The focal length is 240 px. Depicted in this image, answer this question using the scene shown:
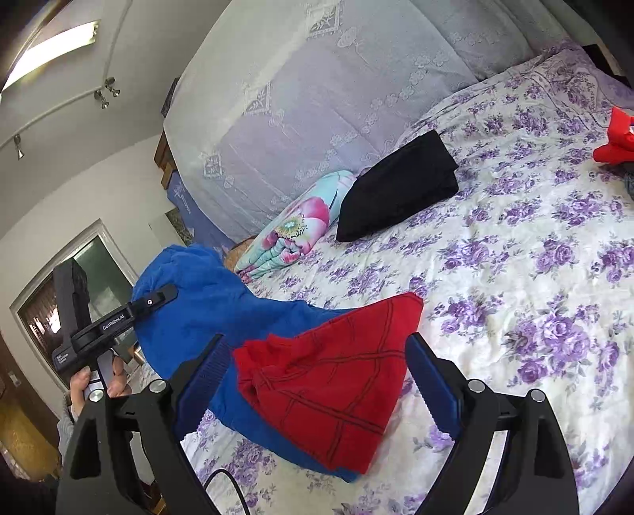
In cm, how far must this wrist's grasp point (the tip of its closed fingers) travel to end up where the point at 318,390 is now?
7.1

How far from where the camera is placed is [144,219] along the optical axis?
63.77 inches

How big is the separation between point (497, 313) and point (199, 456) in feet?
1.24

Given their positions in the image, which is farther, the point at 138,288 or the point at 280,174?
the point at 280,174

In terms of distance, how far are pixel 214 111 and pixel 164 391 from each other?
128.8 centimetres

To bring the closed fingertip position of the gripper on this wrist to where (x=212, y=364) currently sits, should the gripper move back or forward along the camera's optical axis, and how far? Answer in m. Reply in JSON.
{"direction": "back", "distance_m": 0.038}

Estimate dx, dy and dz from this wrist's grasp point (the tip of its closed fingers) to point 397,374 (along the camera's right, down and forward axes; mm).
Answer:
(55, 38, 28)

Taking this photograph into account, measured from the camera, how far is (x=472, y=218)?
28.7cm

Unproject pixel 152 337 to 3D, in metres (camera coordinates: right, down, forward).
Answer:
(-0.184, 0.074, 0.217)

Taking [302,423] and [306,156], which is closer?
[302,423]

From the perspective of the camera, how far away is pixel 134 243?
1543 millimetres

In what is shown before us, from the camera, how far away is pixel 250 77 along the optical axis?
2.509ft

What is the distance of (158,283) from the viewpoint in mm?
242

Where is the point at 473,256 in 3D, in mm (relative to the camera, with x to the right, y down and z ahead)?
(171, -16, 231)

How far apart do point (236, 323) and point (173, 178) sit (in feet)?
6.18

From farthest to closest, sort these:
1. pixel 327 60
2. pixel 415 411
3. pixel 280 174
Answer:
pixel 280 174, pixel 327 60, pixel 415 411

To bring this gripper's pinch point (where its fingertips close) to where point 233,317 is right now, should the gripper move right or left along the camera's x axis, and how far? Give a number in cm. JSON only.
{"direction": "left", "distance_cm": 9.7}

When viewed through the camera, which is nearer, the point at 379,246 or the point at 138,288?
the point at 138,288

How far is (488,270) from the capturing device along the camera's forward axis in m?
0.20

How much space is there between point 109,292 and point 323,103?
201.2 centimetres

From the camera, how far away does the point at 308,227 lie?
0.67 m

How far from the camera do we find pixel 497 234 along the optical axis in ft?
0.74

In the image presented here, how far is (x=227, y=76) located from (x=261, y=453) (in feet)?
4.22

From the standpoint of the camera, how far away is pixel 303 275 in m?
0.55

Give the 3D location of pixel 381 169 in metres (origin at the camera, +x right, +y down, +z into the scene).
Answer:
(0.141, -0.227, 0.504)

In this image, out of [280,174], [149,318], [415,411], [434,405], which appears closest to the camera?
[434,405]

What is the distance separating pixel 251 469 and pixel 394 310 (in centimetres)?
20.4
